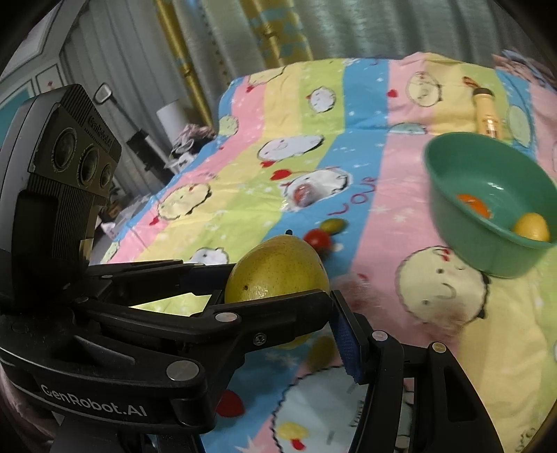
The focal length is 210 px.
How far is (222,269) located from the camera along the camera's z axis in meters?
0.130

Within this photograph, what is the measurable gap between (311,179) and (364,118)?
0.289 meters

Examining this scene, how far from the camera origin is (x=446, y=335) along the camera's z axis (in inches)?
4.81

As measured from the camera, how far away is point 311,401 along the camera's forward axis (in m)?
0.125

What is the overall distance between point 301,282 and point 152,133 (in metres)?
1.762

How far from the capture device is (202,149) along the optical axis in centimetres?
62.2

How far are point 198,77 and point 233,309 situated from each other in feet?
4.094

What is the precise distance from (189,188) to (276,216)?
0.971ft

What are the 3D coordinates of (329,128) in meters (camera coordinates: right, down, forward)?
(0.144, -0.297, 0.516)

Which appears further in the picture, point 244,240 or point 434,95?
point 434,95

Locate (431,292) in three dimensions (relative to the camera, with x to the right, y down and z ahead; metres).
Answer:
(0.142, 0.050, 0.155)

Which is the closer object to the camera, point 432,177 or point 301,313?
point 301,313

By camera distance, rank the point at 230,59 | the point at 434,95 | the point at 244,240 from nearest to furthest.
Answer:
the point at 244,240, the point at 434,95, the point at 230,59

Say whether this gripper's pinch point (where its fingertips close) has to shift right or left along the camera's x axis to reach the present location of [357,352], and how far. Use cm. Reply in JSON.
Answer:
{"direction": "right", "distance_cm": 2.9}

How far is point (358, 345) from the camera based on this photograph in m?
0.068

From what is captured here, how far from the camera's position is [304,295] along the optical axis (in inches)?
3.13

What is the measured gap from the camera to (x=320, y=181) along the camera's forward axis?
1.114 feet

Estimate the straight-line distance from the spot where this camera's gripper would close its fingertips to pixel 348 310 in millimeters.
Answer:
51

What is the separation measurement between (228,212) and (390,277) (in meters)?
0.268

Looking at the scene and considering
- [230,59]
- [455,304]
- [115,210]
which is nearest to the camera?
[455,304]

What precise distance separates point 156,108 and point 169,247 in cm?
139.4

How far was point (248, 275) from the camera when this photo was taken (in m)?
0.098

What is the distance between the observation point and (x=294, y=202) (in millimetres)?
317

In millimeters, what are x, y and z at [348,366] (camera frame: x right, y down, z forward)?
(29, 52, 72)

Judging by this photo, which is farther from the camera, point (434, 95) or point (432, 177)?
point (434, 95)

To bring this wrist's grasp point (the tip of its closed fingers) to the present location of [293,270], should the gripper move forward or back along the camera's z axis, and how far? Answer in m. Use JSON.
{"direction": "back", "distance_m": 0.033}

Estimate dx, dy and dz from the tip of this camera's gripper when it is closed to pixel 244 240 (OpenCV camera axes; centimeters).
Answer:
(-4.4, -3.3, 16.2)
